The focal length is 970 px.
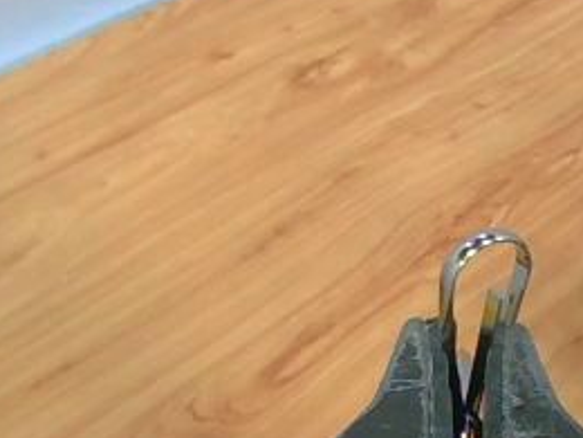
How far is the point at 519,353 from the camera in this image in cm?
12.3

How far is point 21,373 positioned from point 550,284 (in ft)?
0.968

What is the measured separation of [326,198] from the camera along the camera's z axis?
62.2cm

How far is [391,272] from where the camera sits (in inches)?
22.52

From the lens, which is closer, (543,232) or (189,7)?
(543,232)

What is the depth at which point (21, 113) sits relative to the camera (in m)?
0.709

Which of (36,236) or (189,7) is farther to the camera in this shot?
(189,7)

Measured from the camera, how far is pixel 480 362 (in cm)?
12.0

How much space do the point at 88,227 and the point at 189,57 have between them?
0.577ft

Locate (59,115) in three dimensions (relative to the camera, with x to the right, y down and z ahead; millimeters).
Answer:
(-154, -70, 705)

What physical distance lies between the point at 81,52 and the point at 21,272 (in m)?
0.216

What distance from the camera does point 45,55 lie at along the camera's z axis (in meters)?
0.757

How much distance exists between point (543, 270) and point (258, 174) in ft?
0.646

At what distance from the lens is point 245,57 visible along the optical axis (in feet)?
2.408

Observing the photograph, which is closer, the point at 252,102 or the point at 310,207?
the point at 310,207

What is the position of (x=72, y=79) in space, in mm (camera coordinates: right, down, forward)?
(-151, -99, 732)

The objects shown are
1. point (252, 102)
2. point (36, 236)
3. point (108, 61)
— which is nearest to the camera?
point (36, 236)

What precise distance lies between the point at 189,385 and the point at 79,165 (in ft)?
0.656

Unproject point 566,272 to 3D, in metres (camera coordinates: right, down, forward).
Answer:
(0.163, 0.032, 0.557)

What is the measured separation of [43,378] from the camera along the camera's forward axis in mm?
545

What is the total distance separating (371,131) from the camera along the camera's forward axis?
26.11 inches

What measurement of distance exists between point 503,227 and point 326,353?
0.459 ft

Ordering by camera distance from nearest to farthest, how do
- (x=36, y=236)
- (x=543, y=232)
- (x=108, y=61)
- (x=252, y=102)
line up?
(x=543, y=232)
(x=36, y=236)
(x=252, y=102)
(x=108, y=61)
